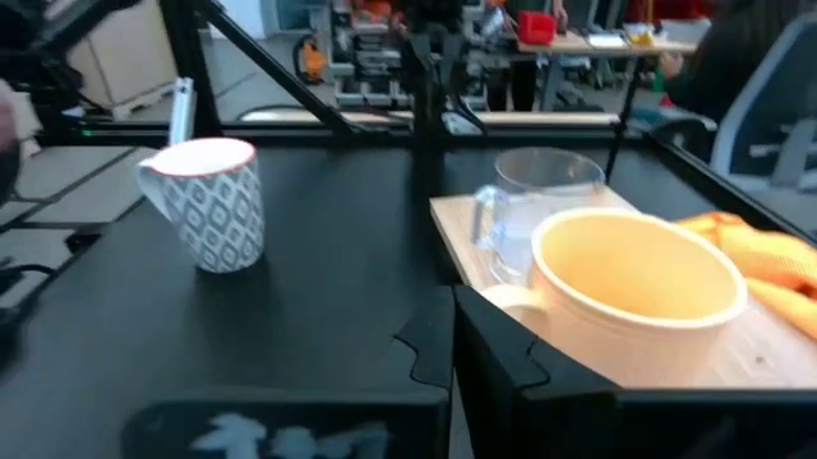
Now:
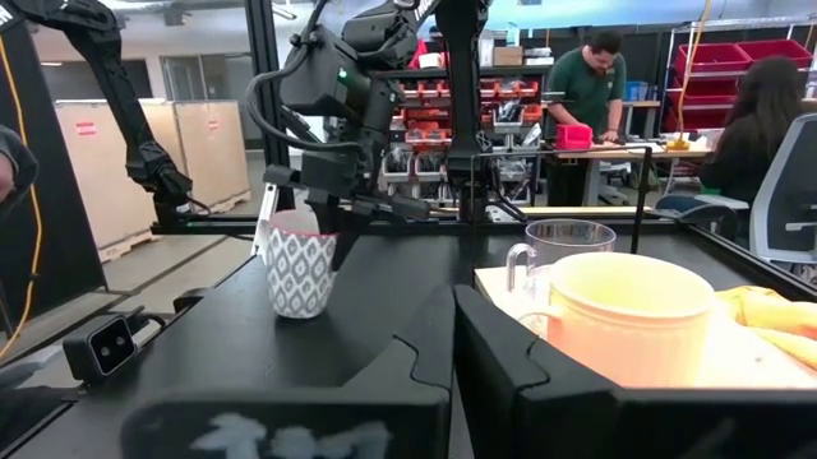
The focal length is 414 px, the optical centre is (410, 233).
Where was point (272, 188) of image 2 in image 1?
[186, 89]
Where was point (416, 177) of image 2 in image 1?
[365, 71]
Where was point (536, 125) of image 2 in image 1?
[497, 11]
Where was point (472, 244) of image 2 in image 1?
[428, 161]
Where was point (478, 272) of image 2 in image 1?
[434, 203]
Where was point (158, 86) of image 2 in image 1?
out of view
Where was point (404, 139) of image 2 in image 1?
[351, 23]
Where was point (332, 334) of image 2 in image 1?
[265, 281]
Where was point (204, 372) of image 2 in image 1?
[105, 340]
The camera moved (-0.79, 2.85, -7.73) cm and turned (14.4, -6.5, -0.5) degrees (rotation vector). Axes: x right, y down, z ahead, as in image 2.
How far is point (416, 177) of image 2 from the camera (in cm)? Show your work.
In image 1: (365, 71)
Lens distortion: small
Without the rotation = (365, 71) rotated by (-14.4, 6.5, 0.5) degrees = (415, 183)
Disparity in y = 183 − 177 = 6 px, too small to triangulate
Estimated depth ≈ 263.7 cm
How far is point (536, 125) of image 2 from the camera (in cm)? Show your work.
In image 1: (497, 11)
Lens distortion: small
Without the rotation = (497, 11) rotated by (-14.4, 6.5, 0.5) degrees = (538, 128)
Disparity in y = 128 − 125 = 3 px, too small to triangulate
Estimated depth ≈ 244.9 cm
